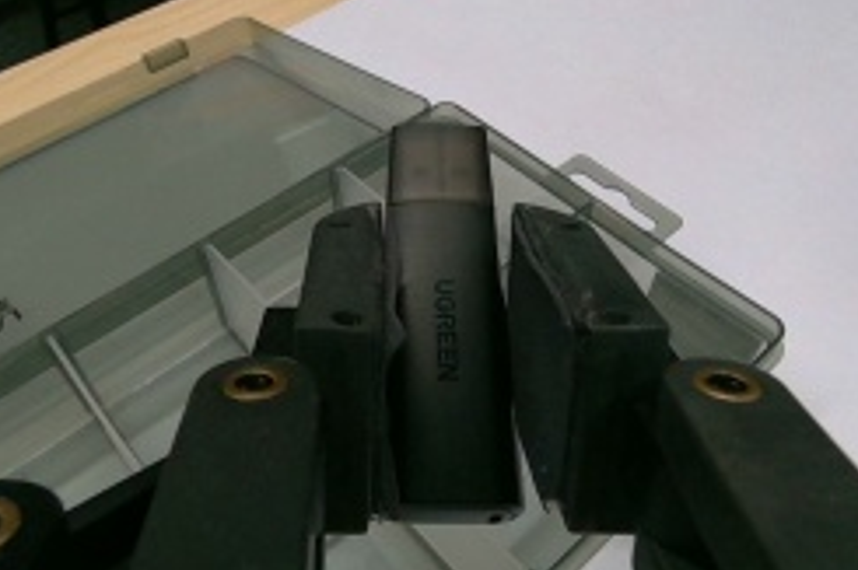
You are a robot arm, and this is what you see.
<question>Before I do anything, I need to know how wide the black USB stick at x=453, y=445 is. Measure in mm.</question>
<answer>12 mm</answer>
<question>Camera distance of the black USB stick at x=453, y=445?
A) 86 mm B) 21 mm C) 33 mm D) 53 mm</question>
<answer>A</answer>
